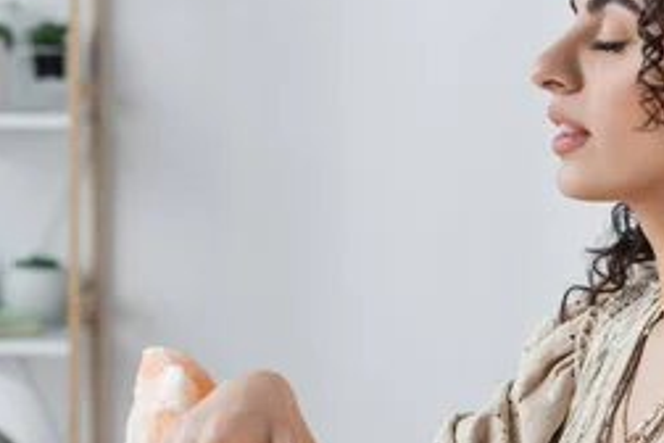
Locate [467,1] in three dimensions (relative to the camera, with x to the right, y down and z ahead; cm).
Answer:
(26, -42, 370)

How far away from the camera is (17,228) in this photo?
3.69m

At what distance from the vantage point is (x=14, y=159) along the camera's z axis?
3684mm

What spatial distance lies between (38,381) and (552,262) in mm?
1033

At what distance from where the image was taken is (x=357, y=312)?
3.73 m

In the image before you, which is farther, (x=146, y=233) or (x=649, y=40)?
(x=146, y=233)

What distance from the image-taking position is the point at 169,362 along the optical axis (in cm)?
151

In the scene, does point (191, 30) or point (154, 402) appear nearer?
point (154, 402)

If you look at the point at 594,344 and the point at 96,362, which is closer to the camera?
the point at 594,344

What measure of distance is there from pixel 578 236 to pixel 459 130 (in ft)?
1.00

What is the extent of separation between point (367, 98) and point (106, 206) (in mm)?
547

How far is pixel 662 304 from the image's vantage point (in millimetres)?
1631

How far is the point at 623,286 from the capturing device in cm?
176

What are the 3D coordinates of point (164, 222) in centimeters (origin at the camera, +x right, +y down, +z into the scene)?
(-33, 0, 371)

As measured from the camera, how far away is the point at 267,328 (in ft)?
12.2

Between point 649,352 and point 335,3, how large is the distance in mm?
2158

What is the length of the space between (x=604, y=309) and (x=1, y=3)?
2017 mm

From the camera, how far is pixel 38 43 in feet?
11.6

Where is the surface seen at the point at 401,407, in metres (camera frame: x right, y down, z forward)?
(0.14, 0.36, 3.73)

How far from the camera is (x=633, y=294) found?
1752 mm

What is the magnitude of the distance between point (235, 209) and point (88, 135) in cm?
32
